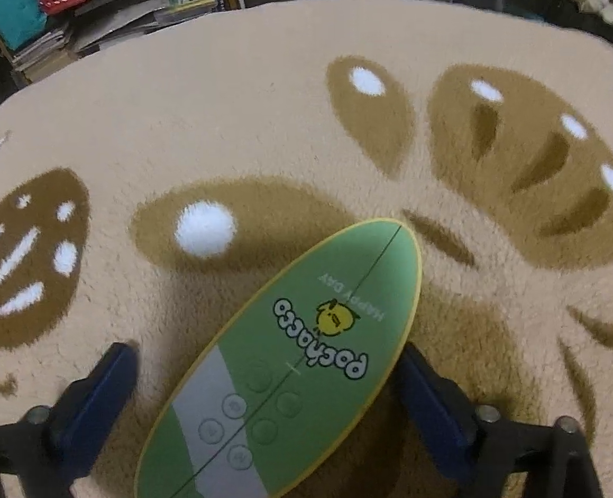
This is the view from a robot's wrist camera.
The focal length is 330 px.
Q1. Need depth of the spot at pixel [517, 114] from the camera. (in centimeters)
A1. 15.7 cm

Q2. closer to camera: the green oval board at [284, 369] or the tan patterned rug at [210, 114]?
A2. the green oval board

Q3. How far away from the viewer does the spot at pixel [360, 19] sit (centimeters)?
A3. 22.3 cm

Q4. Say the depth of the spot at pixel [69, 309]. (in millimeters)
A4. 116 mm

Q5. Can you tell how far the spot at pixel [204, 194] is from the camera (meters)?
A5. 0.139 m

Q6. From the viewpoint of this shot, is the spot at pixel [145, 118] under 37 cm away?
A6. yep

